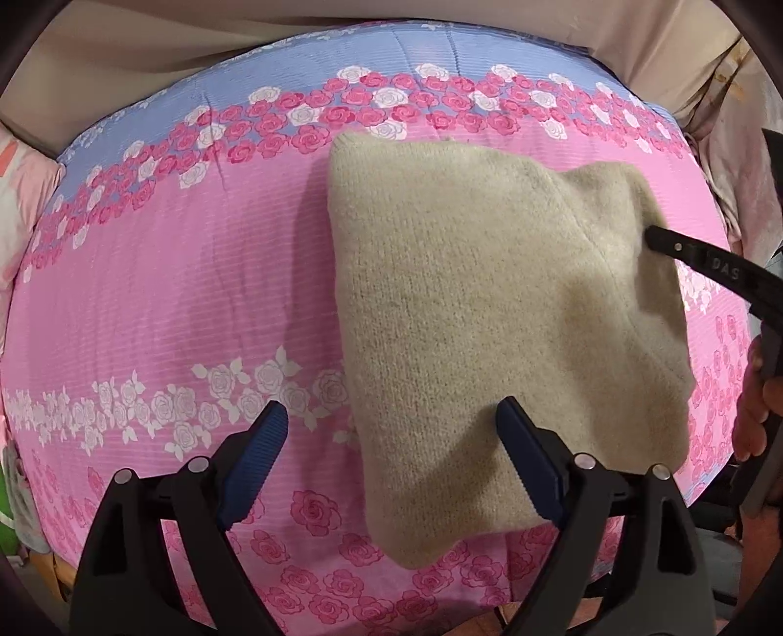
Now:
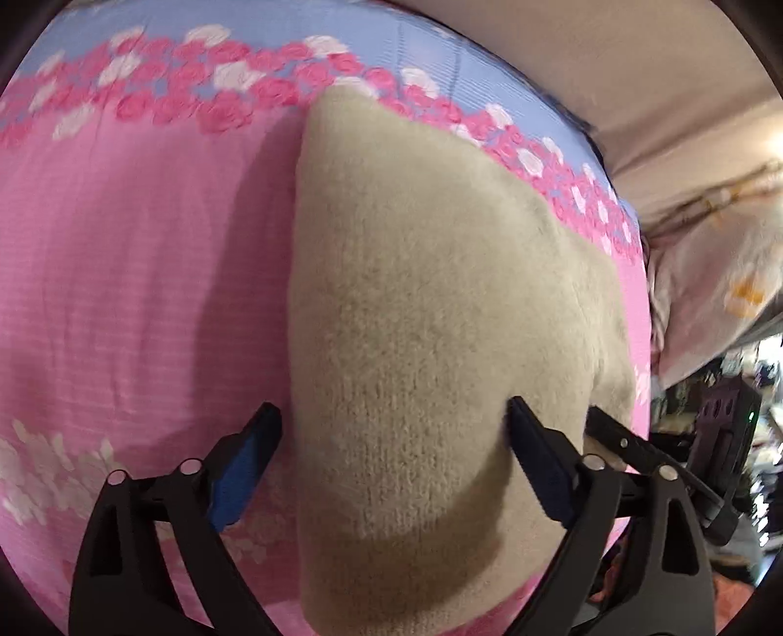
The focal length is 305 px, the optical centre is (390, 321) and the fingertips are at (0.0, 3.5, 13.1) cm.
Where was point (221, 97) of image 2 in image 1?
[303, 130]
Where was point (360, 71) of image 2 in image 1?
[387, 82]
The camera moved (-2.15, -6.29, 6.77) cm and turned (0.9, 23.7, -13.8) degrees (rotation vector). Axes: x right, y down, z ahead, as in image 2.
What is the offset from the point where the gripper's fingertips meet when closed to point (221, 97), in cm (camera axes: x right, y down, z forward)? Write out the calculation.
In image 1: (303, 130)
Lens distortion: too large to triangulate
Depth ≈ 13.3 cm
Right of the camera ≈ -10.9 cm
Down from the camera ≈ -14.5 cm
Offset = (right, down, depth) − fingertips = (-10.9, -14.5, 13.3) − (0.0, 3.5, 13.1) = (-10.9, -18.0, 0.2) cm
Between the fingers? no
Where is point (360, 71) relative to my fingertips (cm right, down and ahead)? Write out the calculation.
In image 1: (387, 82)
Lens distortion: too large to triangulate
Depth ≈ 18.0 cm
Right of the camera ≈ -2.4 cm
Down from the camera ≈ -19.8 cm
Offset = (right, down, depth) − fingertips = (-2.4, -19.8, 18.0) − (0.0, 3.5, 13.1) = (-2.4, -23.3, 4.9) cm
Between the fingers? no
